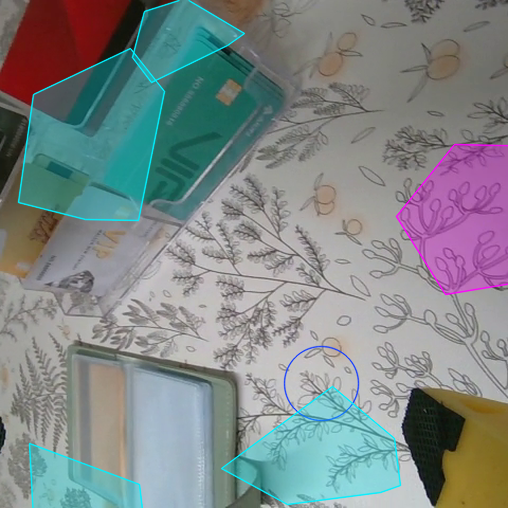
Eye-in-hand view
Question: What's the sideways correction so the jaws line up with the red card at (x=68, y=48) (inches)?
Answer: 2.4 inches left

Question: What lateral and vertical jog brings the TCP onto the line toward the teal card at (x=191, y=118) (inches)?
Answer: 0.1 inches left and 1.8 inches up

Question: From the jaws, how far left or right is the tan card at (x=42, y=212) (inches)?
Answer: 3.5 inches left

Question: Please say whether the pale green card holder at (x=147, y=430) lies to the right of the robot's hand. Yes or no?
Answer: No

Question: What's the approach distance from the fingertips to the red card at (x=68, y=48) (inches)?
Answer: About 5.9 inches

